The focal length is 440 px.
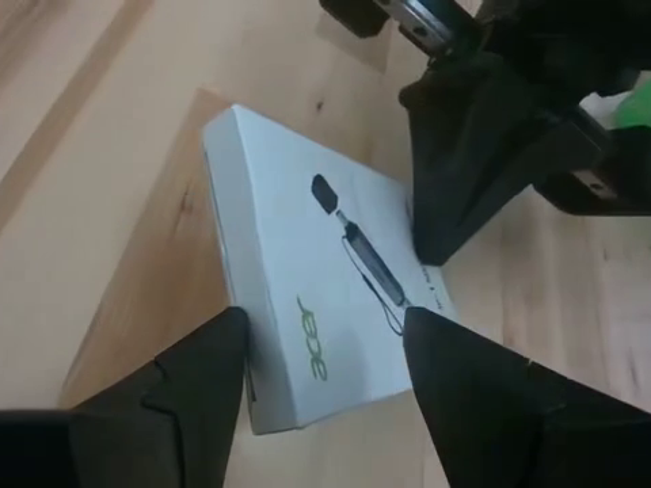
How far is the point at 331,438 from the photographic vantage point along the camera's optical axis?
16.4cm

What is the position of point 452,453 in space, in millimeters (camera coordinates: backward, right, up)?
(-85, 24, -40)

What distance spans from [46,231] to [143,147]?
0.050 metres

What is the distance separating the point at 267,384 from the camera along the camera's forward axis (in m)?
0.100

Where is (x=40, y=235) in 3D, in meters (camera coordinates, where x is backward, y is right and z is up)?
(-0.135, -0.094, 0.003)

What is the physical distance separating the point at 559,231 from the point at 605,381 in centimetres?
9.8

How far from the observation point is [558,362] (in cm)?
25.3

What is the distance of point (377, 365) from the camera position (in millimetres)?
132

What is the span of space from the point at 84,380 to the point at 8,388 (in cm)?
2.0

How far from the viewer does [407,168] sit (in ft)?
0.808

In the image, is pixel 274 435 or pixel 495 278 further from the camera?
pixel 495 278

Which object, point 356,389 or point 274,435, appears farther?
point 274,435

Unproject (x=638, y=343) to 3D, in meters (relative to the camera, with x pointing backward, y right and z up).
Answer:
(-0.305, 0.204, -0.065)

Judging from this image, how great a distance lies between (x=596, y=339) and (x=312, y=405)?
247 mm

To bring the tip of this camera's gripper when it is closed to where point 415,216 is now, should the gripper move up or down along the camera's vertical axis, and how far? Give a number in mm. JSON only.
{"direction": "up", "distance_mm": 31}

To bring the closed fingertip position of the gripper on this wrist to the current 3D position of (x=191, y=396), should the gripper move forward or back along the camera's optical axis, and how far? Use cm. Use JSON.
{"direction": "back", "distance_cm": 4.7}

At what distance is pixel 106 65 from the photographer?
17.2 cm

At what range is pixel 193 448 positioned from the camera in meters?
0.063

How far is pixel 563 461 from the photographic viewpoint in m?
0.057

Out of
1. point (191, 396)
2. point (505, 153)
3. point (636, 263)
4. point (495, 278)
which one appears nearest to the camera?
point (191, 396)

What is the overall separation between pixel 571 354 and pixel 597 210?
0.294 ft

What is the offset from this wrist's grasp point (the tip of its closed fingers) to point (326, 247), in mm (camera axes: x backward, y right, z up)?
(-20, -1, 18)

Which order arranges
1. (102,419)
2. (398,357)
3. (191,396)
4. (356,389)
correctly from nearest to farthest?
1. (102,419)
2. (191,396)
3. (356,389)
4. (398,357)

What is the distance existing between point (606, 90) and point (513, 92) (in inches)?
1.23

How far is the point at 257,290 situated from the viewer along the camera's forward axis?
0.343ft

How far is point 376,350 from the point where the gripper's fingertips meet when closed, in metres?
0.031

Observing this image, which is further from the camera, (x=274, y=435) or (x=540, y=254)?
(x=540, y=254)
